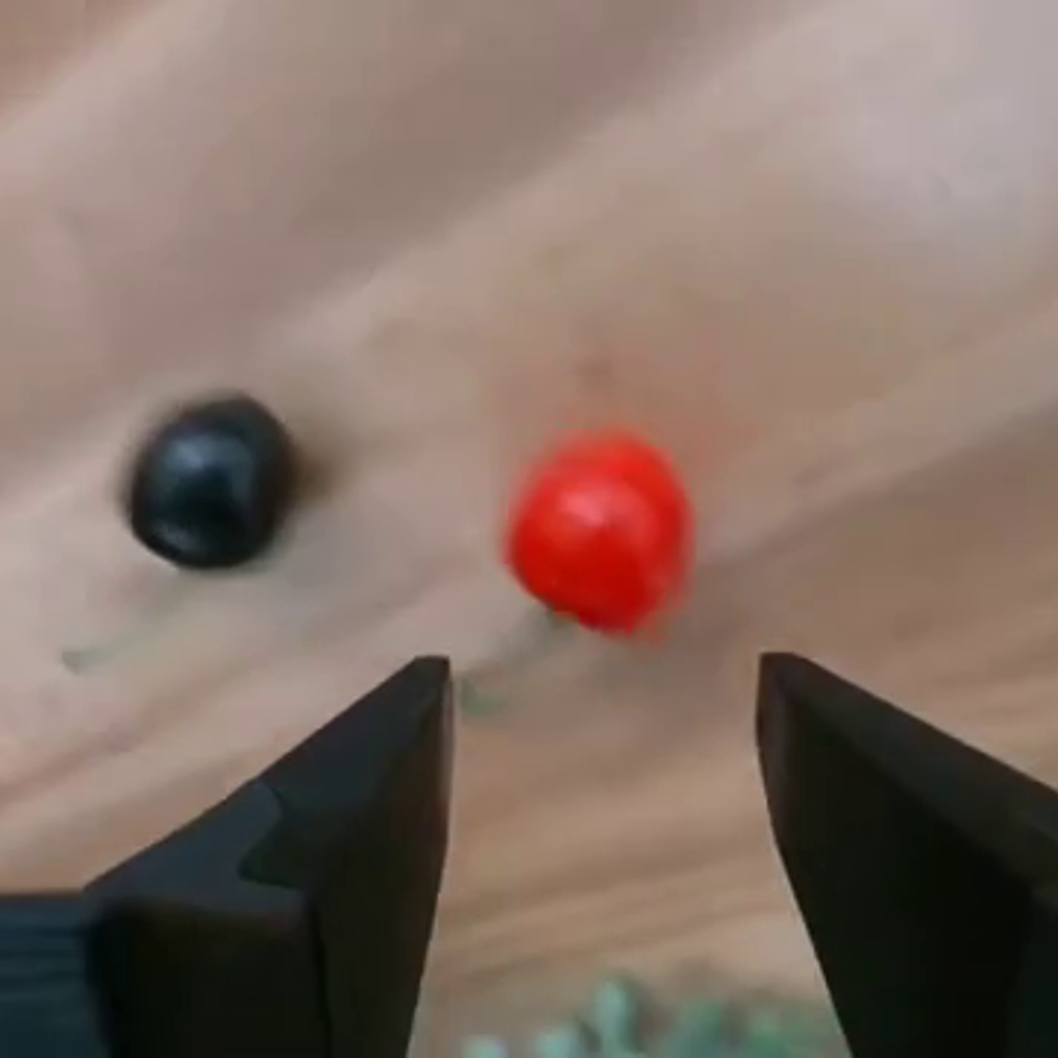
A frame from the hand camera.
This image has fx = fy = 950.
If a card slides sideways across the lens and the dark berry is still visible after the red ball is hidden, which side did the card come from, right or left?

right

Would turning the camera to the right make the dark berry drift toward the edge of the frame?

yes

